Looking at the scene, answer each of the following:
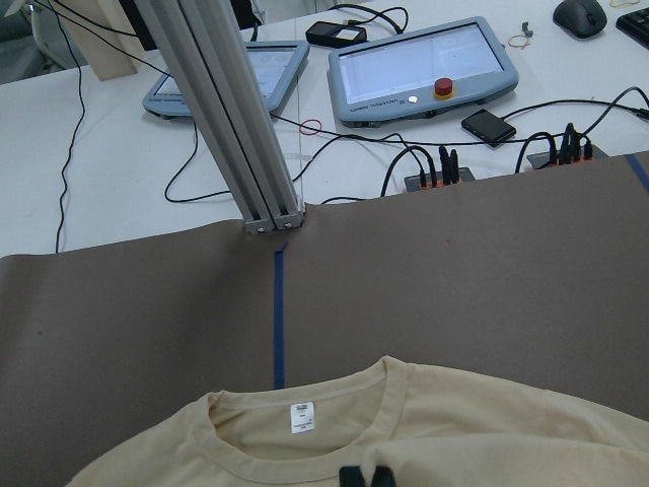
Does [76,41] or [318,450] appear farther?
[76,41]

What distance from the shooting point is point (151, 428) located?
430mm

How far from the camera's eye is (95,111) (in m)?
0.995

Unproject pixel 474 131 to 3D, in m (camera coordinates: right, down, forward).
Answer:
(0.229, -0.171, 0.725)

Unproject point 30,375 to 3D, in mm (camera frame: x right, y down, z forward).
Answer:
(-311, 141, 493)

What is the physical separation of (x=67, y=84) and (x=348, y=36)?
0.666 m

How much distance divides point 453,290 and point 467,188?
138mm

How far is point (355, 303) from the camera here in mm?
471

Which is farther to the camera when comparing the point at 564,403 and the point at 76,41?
the point at 76,41

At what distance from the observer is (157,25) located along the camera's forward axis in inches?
14.14

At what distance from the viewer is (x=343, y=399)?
416 millimetres

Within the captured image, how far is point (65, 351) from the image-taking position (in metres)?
0.503

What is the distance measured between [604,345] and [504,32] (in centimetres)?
68.9

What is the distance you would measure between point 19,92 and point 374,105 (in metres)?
0.887

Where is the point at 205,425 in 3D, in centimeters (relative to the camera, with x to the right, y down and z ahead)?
(-10.8, 16.4, 42.0)

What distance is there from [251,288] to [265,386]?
0.366 ft

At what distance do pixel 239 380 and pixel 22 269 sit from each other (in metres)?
0.349

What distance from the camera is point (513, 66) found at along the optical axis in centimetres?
75.8

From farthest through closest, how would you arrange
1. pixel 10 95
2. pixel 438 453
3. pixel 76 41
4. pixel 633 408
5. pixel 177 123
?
pixel 10 95
pixel 76 41
pixel 177 123
pixel 633 408
pixel 438 453

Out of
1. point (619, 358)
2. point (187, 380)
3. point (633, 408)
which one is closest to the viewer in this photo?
point (633, 408)

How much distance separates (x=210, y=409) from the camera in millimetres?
432

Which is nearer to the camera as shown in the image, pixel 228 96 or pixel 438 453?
pixel 438 453

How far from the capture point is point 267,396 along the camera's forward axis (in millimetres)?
430
